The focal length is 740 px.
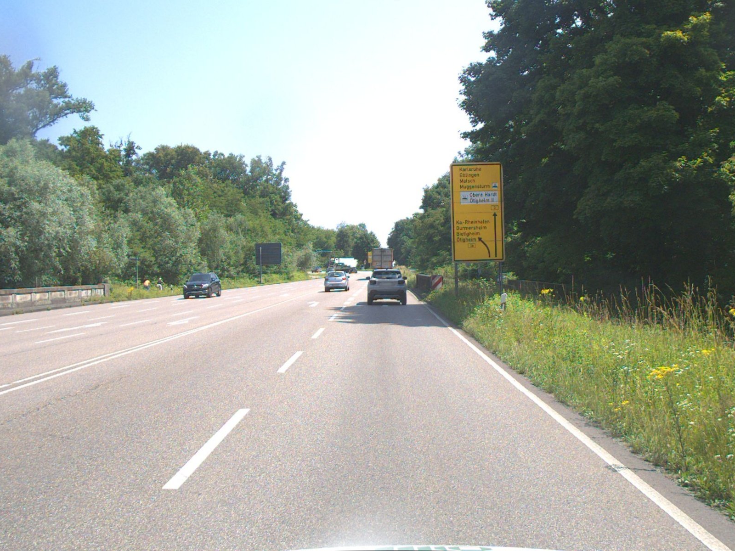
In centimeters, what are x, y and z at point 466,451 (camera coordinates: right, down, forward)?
(86, 146, 645)

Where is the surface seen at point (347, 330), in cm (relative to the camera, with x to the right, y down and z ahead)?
(-52, 136, 1914)

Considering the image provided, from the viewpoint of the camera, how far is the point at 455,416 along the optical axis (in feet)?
26.2

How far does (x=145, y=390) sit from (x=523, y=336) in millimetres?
7107

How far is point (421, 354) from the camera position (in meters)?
14.1

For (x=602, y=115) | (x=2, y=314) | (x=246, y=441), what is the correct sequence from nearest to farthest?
(x=246, y=441) < (x=602, y=115) < (x=2, y=314)

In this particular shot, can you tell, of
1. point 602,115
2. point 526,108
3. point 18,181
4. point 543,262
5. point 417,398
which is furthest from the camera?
point 18,181

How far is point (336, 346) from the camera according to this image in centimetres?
1535

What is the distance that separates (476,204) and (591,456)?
77.9 feet

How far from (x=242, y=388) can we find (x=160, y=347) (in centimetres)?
650

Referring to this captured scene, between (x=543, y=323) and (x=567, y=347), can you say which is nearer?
(x=567, y=347)

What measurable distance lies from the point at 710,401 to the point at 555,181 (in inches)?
833

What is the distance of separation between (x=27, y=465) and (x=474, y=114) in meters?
29.2

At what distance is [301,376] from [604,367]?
14.1 feet

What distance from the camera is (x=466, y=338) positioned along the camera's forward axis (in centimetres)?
1723

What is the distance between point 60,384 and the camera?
1059cm

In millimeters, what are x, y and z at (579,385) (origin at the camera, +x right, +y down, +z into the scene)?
(2661, 1317, 9243)

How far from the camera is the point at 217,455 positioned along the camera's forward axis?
624cm

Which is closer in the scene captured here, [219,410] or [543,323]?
[219,410]

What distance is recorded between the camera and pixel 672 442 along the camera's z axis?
632 cm

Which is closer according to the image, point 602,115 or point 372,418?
point 372,418

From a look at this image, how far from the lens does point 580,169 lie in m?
23.9

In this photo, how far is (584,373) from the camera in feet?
30.6
